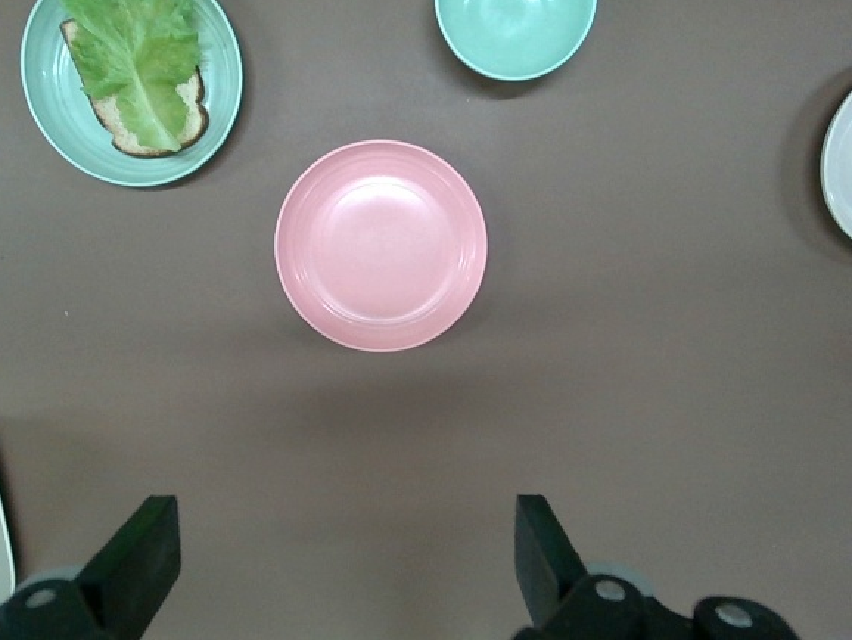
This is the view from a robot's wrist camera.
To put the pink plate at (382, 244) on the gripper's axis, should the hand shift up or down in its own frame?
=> Up
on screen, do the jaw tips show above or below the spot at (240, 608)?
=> Above
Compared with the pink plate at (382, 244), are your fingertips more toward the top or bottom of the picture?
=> Bottom
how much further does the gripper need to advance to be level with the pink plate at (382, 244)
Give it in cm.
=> About 39.4cm
